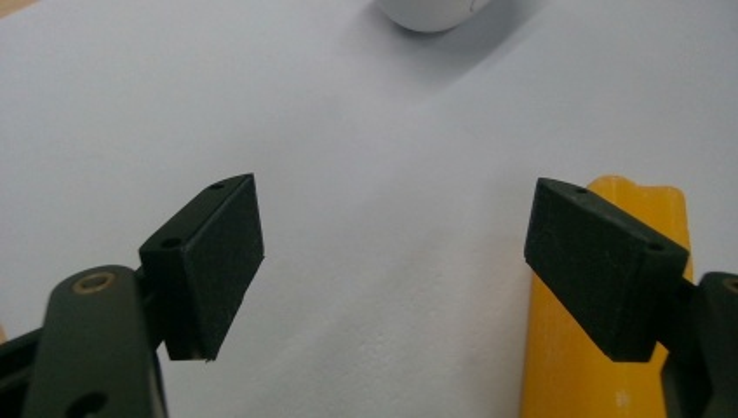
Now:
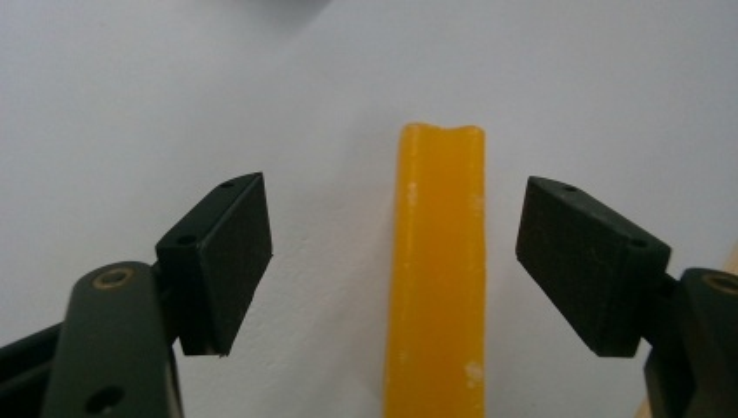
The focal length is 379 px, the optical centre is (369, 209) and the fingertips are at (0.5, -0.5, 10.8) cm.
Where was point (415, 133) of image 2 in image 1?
[613, 184]
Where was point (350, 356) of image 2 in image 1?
[480, 404]
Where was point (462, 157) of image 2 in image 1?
[662, 213]
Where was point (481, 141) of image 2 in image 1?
[681, 202]
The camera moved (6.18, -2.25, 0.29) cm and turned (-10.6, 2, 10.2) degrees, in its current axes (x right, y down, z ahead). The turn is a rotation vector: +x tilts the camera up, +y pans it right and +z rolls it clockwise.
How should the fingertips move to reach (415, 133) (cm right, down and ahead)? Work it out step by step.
In image 1: (613, 184)
Lens distortion: small
With the camera's turn undone = (613, 184) rotated by (10.6, -2, -10.2) degrees = (589, 70)
Parallax in x = 589 - 415 = 174 px
Pixels from centre = 589 - 369 = 220 px
Depth = (focal length * move right - pixels from centre * move ahead) / parallax = (379 * 6.18 - 220 * 0.29) / 174 = (2342.22 - 63.8) / 174 = 2278.42 / 174 = 13.1 cm
Right of the camera = (x - centre x) * depth / focal length = (415 - 369) * 13.1 / 379 = 1.6 cm
Down from the camera = (y - centre y) * depth / focal length = (133 - 209) * 13.1 / 379 = -2.6 cm
From the fingertips = (right, down, depth) - fingertips = (1.6, -2.6, 13.1) - (0.5, -0.5, 10.8) = (1.1, -2.1, 2.3) cm
Between the fingers? no
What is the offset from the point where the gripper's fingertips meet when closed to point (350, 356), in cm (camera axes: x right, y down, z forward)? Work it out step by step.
In image 1: (480, 404)
Lens distortion: small
With the camera's turn undone = (480, 404) rotated by (10.6, -2, -10.2) degrees = (483, 302)
Parallax in x = 483 - 350 = 133 px
Pixels from centre = 483 - 369 = 114 px
Depth = (focal length * move right - pixels from centre * move ahead) / parallax = (379 * 6.18 - 114 * 0.29) / 133 = (2342.22 - 33.06) / 133 = 2309.16 / 133 = 17.4 cm
Right of the camera = (x - centre x) * depth / focal length = (350 - 369) * 17.4 / 379 = -0.9 cm
Down from the camera = (y - centre y) * depth / focal length = (356 - 209) * 17.4 / 379 = 6.7 cm
From the fingertips = (right, down, depth) - fingertips = (-0.9, 6.7, 17.4) - (0.5, -0.5, 10.8) = (-1.4, 7.2, 6.6) cm
Between the fingers? no
